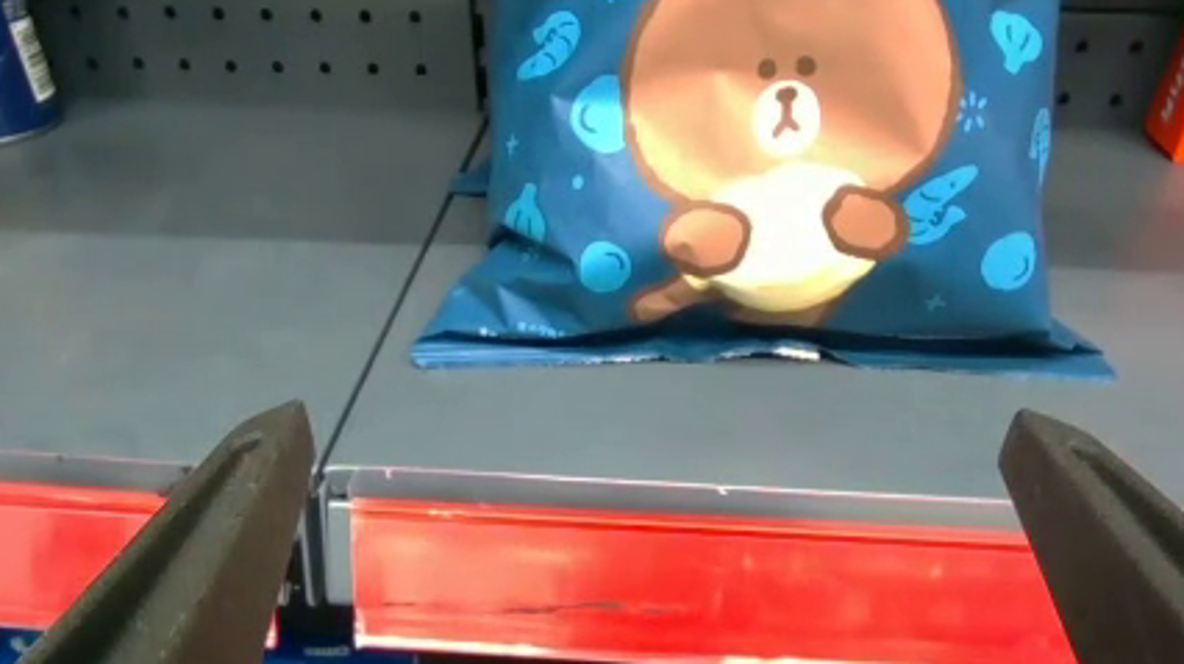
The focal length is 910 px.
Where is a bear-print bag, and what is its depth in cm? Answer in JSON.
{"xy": [774, 120], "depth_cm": 23.6}
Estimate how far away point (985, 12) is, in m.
0.234
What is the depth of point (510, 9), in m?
0.268
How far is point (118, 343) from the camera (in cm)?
29.9
